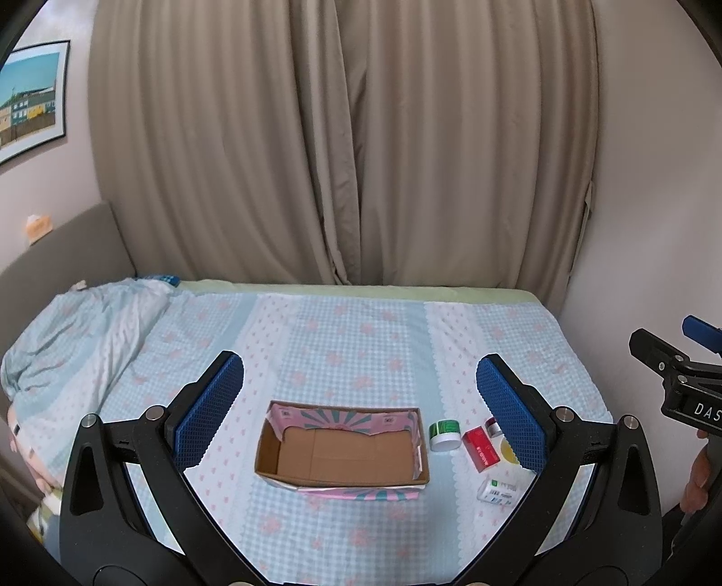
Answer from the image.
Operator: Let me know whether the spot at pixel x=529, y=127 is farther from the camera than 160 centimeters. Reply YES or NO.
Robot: NO.
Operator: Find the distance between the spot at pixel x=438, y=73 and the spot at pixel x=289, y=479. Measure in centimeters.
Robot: 105.2 centimeters.
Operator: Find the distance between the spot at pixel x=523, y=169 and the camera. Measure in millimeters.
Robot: 770 millimeters.
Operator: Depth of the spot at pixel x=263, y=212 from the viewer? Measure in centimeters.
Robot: 92.1 centimeters.
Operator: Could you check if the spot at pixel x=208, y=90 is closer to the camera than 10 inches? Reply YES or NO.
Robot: NO.
